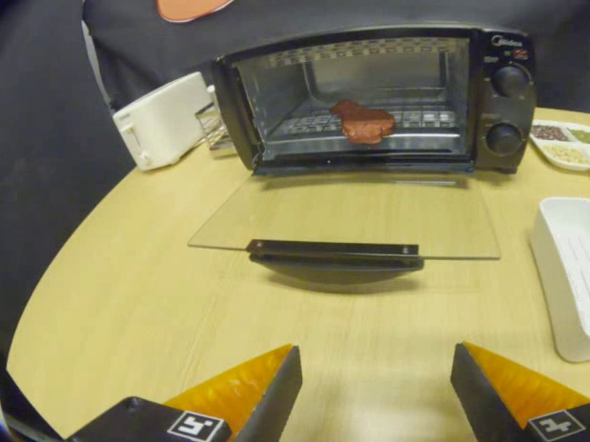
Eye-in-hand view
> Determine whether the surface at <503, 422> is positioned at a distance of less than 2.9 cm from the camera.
No.
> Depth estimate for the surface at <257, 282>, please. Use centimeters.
27.3 cm.
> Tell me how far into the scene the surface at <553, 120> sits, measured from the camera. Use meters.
0.381 m.
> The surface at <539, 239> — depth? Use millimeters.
191 mm.
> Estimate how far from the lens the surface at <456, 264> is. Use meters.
0.224 m.
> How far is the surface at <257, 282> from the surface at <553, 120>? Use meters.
0.574 m.
